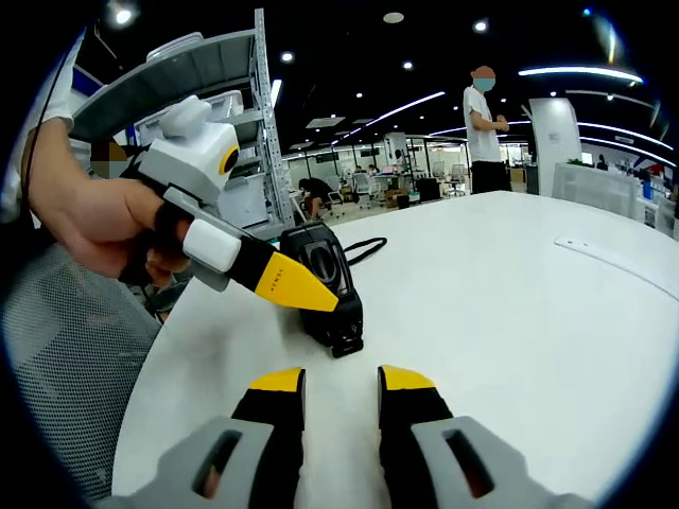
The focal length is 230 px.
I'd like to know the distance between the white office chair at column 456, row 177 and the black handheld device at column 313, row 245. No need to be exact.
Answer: approx. 604 cm
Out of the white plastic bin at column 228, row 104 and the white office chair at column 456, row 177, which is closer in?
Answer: the white plastic bin
